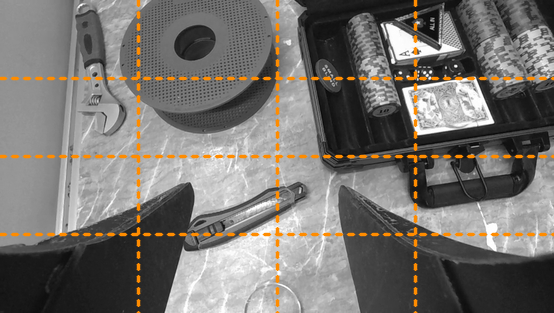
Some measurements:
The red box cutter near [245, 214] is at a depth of 33.8 cm.
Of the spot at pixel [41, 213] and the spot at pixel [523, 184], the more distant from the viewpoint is the spot at pixel [41, 213].
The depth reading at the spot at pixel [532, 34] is 33.4 cm.
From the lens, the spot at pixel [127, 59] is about 35.9 cm away.
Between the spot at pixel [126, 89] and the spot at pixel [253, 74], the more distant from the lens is the spot at pixel [126, 89].
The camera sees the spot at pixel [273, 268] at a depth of 33.1 cm.
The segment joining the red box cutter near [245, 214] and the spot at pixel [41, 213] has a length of 29.8 cm.
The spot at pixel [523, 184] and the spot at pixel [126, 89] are 53.3 cm apart.
